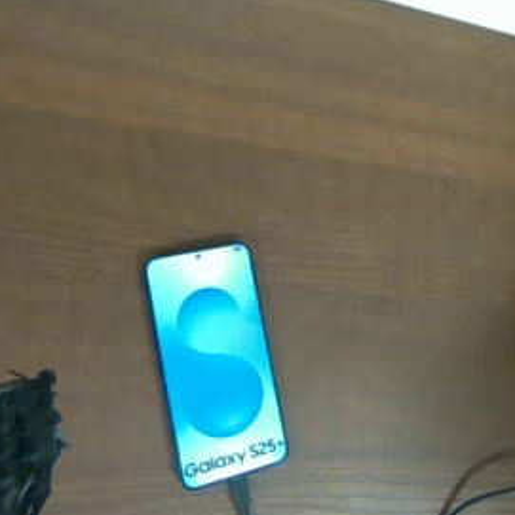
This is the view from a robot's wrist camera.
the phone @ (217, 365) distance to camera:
42.9 cm.
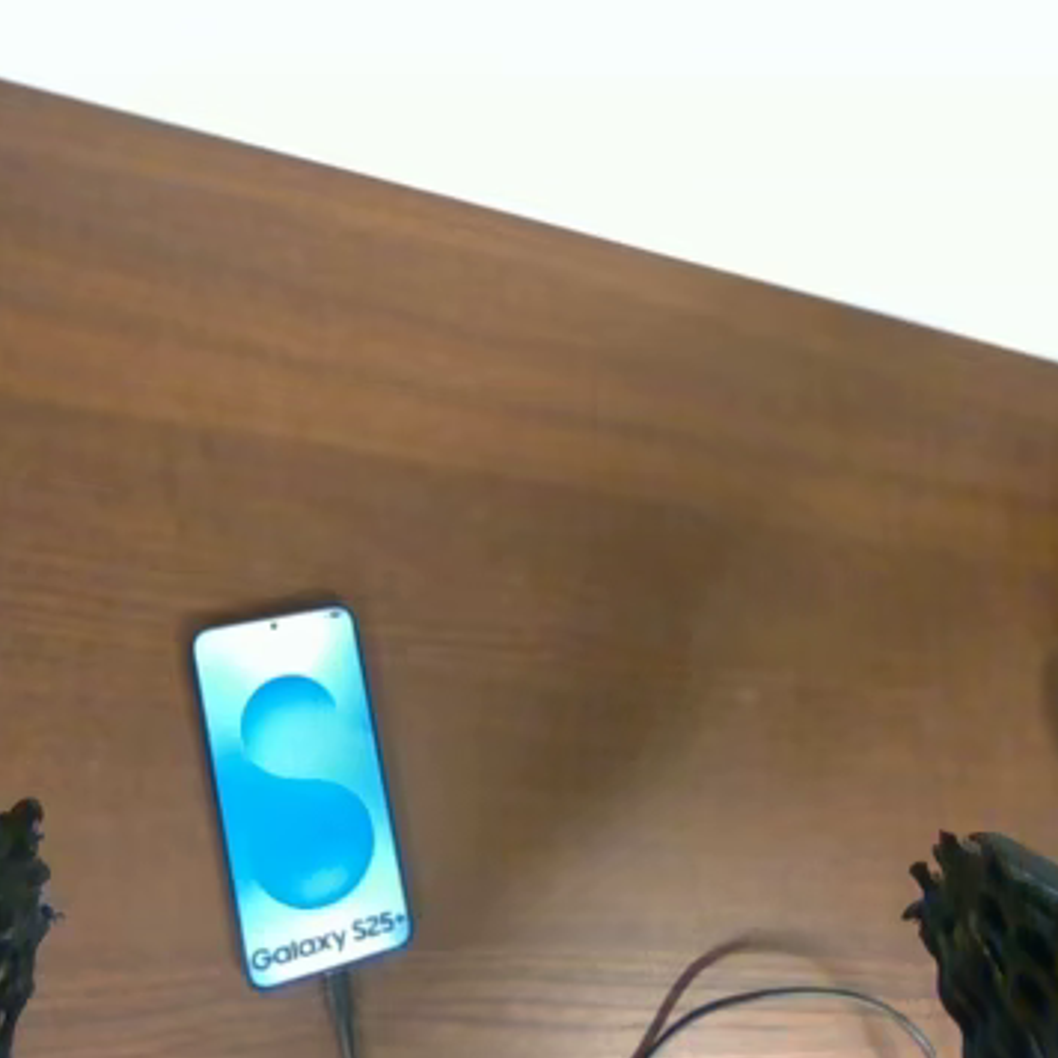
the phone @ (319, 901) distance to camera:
42.4 cm.
